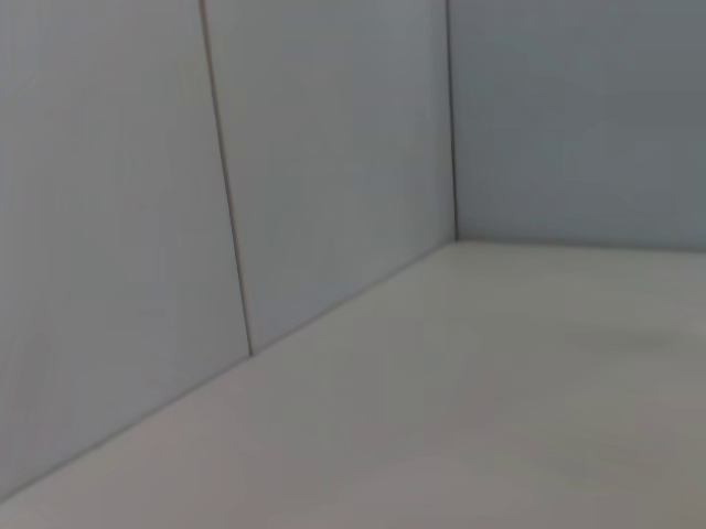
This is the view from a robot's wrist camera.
Prompt: Say the depth of the wall @ column 331, row 165.
A) 298 millimetres
B) 562 millimetres
C) 1997 millimetres
D) 1059 millimetres
Response: B) 562 millimetres

Prompt: Let me know the depth of point column 597, row 47.
A) 670 millimetres
B) 417 millimetres
Response: A) 670 millimetres

Prompt: Estimate the camera's range to point column 156, row 475.
A) 795 millimetres
B) 1662 millimetres
C) 381 millimetres
D) 3472 millimetres
Response: C) 381 millimetres

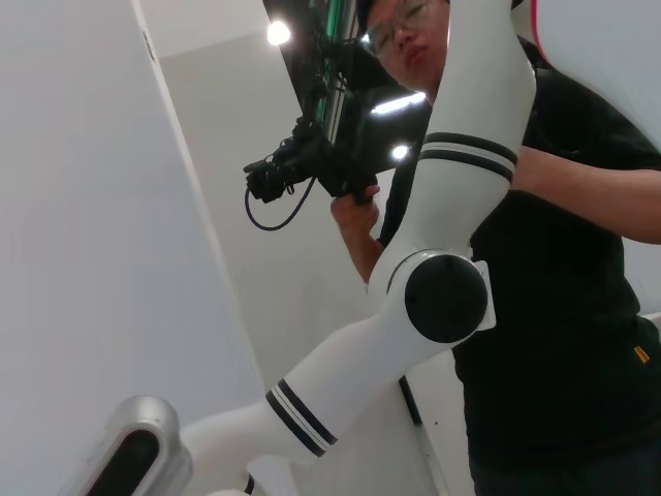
Prompt: Say the depth of the person @ column 559, row 248.
A) 901 millimetres
B) 3851 millimetres
C) 7962 millimetres
D) 1862 millimetres
Response: A) 901 millimetres

Prompt: Let me know the depth of point column 636, row 447.
A) 1854 millimetres
B) 856 millimetres
Response: B) 856 millimetres

Prompt: Estimate the camera's range to point column 64, row 324.
A) 764 millimetres
B) 1468 millimetres
C) 2822 millimetres
D) 398 millimetres
Response: A) 764 millimetres

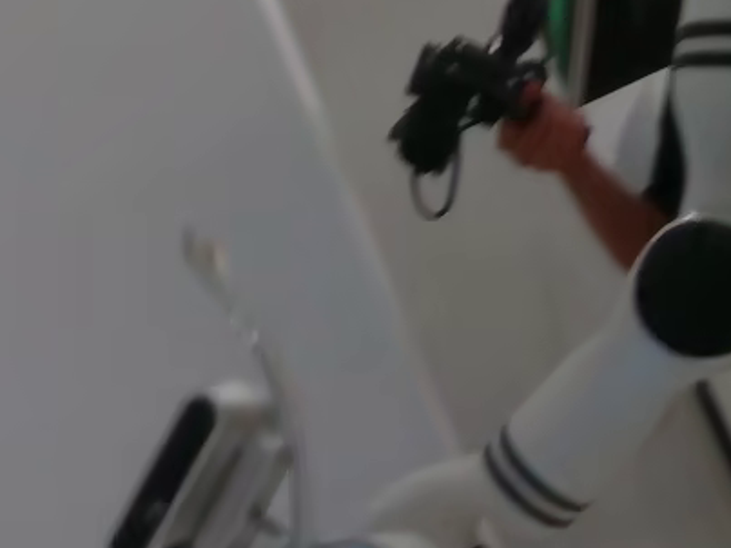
Prompt: Say the depth of point column 17, row 207.
A) 1525 millimetres
B) 531 millimetres
C) 900 millimetres
D) 2583 millimetres
Response: C) 900 millimetres

Prompt: Let me know the depth of point column 452, row 376.
A) 1298 millimetres
B) 1924 millimetres
C) 876 millimetres
Response: B) 1924 millimetres

Prompt: Estimate the camera's range to point column 410, row 409.
A) 3847 millimetres
B) 8187 millimetres
C) 849 millimetres
D) 1808 millimetres
Response: C) 849 millimetres

